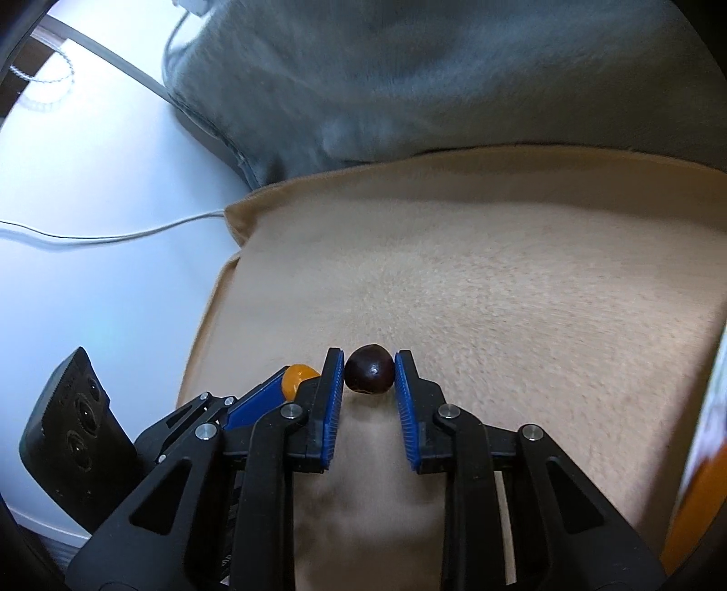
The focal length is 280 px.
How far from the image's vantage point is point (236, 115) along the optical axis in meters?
0.203

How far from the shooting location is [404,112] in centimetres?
12.8

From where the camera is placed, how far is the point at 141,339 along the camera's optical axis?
0.762ft

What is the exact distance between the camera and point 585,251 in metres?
0.103

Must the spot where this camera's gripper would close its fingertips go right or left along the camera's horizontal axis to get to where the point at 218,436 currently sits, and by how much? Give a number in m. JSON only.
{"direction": "left", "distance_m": 0.044}

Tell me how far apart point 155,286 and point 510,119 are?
33.5 centimetres

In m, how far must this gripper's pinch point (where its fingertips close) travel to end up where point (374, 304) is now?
0.047

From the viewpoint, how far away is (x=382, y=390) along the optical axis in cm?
12.1

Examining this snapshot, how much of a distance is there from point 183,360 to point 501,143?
1.198 ft

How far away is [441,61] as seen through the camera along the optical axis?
0.090m

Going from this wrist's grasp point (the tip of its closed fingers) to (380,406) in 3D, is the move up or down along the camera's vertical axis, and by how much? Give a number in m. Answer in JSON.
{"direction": "down", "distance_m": 0.028}

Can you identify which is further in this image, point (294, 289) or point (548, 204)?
point (294, 289)

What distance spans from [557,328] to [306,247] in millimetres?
191

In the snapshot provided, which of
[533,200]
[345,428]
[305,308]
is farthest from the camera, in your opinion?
[305,308]

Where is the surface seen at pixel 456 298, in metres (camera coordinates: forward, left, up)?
(0.138, -0.047, -0.006)

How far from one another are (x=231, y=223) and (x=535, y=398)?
32.5cm

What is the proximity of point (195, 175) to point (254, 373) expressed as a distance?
0.222 metres

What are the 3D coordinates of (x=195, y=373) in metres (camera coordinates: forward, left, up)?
(0.276, 0.201, -0.103)

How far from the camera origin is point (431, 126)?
13.0 cm

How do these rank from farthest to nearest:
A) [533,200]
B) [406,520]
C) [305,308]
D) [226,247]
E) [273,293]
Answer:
[226,247]
[273,293]
[305,308]
[533,200]
[406,520]

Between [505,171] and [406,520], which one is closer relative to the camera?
[406,520]

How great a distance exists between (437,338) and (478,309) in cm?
2.5

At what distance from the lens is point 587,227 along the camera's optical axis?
0.342 ft

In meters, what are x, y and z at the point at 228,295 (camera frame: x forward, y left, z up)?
(0.289, 0.154, -0.009)

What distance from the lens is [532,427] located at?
68mm

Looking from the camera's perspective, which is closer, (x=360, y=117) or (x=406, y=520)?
(x=406, y=520)

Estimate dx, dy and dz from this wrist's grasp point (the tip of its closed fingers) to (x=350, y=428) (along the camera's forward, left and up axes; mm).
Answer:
(18, 10, -45)
